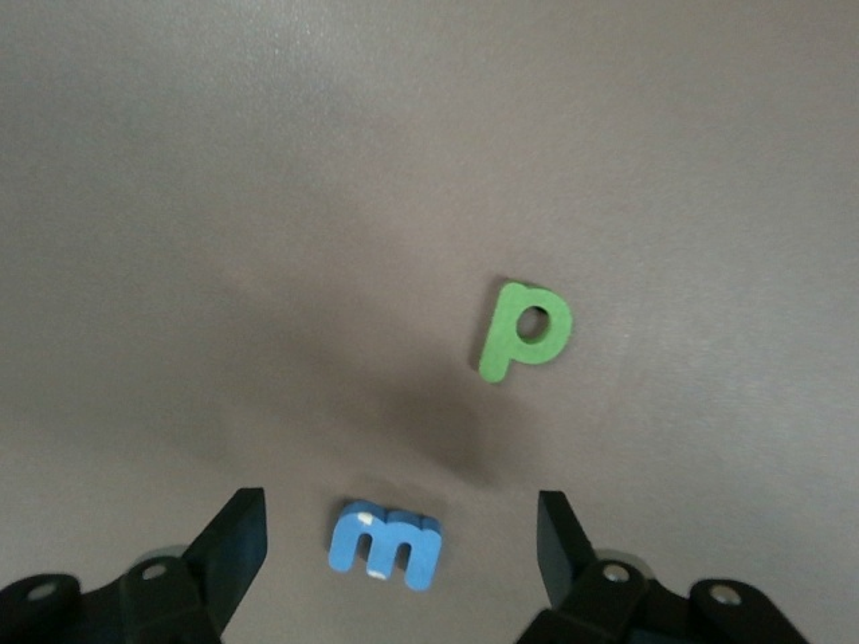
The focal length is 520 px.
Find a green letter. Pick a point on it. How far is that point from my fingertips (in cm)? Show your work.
Where the fingertips would meet: pixel (401, 524), depth ≈ 16.4 cm
Green letter: pixel (505, 345), depth ≈ 16.1 cm
Ahead = object depth - fingertip depth = 16.1 - 16.4 = -0.3 cm
Right of the fingertips ≈ 3.2 cm
Down from the fingertips ≈ -5.7 cm
Total distance = √(ahead² + right² + down²) = √((-0.3)² + 3.2² + (-5.7)²) = 6.5 cm
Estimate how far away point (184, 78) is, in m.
0.156
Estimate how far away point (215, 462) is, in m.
0.179
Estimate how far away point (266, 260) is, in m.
0.166
